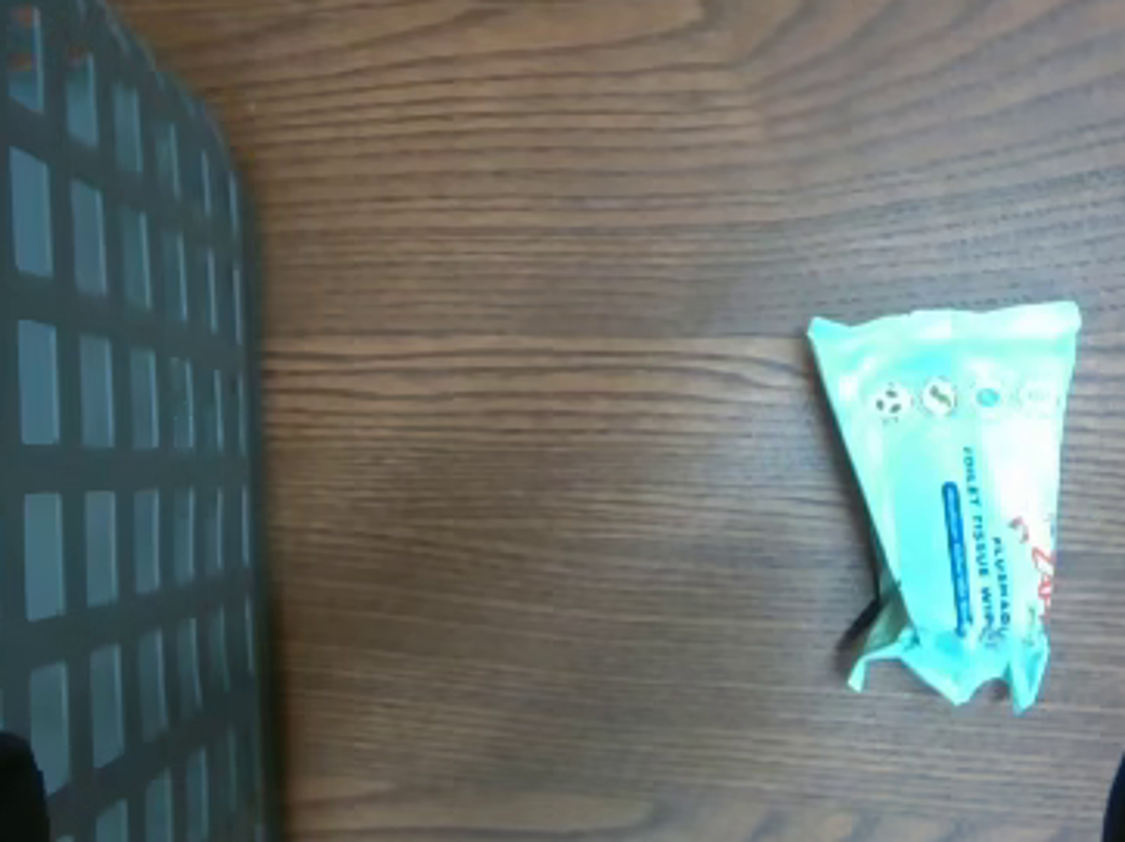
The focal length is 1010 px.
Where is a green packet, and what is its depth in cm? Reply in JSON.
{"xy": [943, 380], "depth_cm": 32.4}
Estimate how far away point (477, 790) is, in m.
0.363
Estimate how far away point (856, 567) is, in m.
0.345
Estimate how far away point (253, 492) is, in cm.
35.7
